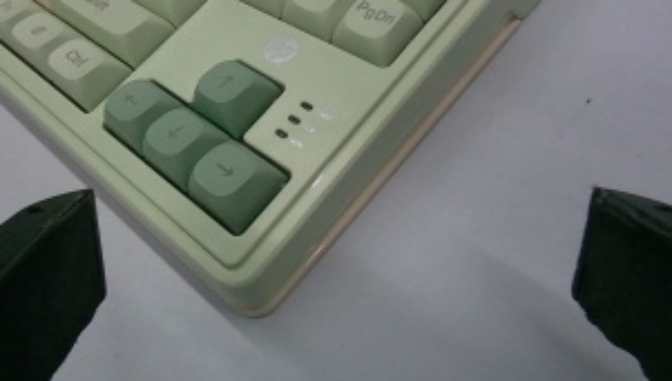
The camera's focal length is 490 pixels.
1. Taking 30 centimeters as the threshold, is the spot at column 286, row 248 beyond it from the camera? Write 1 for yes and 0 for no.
0
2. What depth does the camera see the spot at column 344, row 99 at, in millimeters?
123 millimeters.
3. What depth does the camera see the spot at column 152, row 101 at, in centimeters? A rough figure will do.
12 centimeters.
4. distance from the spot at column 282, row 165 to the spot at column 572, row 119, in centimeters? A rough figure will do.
8 centimeters.
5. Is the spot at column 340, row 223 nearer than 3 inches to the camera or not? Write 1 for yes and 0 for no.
0
